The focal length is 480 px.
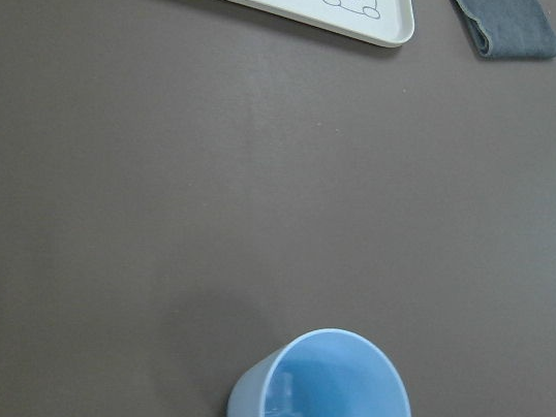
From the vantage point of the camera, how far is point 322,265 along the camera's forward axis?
32.5cm

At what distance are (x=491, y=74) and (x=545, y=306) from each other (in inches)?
8.56

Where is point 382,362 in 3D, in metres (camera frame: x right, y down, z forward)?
(0.054, 0.080, 0.246)

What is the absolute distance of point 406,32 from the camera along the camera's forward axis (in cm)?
42.3

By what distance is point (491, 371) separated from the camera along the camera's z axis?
33.0 cm

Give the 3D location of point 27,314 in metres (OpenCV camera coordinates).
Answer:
(-0.136, 0.058, 0.263)

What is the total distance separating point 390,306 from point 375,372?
82 millimetres

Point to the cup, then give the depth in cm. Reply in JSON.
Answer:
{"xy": [318, 401], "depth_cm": 27.7}

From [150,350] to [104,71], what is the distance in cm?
19.0

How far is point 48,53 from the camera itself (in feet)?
1.068

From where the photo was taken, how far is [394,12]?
438 mm

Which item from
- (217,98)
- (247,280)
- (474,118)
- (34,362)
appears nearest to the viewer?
(34,362)

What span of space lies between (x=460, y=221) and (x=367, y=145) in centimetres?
9.4

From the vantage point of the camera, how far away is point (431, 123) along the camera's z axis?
40.3 cm

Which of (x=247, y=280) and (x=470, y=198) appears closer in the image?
(x=247, y=280)

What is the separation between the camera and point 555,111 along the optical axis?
17.91 inches

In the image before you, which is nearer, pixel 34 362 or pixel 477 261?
pixel 34 362

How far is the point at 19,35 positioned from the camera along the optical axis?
1.064 feet
